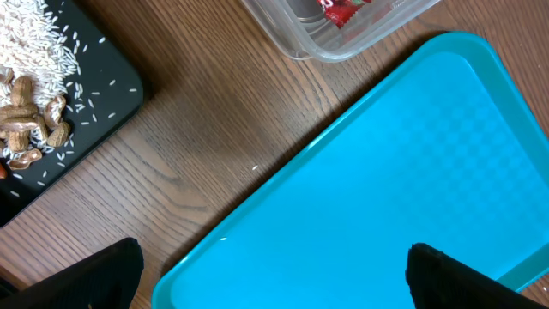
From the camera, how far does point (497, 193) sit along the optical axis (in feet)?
0.969

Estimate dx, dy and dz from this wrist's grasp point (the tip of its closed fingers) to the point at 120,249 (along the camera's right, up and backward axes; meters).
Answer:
(-0.046, 0.005, 0.012)

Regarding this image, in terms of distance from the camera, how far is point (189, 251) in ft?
0.934

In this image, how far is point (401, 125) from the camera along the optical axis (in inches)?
10.42

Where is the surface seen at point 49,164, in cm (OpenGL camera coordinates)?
(-20.0, -0.8, -24.4)

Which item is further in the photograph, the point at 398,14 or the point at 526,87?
the point at 526,87

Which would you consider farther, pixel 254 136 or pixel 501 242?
pixel 501 242

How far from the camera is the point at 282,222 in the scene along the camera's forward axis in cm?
28.1

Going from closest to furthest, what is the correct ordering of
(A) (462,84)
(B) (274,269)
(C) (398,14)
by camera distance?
(C) (398,14) → (A) (462,84) → (B) (274,269)

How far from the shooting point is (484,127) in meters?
0.273

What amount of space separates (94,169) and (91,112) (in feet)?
0.175

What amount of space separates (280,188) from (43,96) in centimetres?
21.5

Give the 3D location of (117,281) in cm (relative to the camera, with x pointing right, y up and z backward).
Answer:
(-4.7, -3.7, -8.1)

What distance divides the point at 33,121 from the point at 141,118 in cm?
8.1

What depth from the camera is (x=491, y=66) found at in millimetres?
246

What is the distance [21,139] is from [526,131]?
0.458 meters

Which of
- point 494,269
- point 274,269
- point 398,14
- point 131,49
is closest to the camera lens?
point 398,14

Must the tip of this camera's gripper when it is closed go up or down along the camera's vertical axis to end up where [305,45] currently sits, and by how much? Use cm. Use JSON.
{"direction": "up", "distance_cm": 9.0}

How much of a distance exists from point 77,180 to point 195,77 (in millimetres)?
145

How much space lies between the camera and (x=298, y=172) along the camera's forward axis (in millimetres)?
268

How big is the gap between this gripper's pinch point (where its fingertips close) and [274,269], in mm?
220

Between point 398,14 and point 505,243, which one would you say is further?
point 505,243

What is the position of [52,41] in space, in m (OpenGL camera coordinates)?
(-0.175, 0.089, -0.216)

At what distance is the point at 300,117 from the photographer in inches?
10.11

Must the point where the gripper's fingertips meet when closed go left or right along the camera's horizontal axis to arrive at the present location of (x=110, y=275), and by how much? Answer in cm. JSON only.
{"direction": "left", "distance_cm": 4.5}

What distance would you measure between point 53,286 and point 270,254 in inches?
9.65

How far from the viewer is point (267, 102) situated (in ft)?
0.822
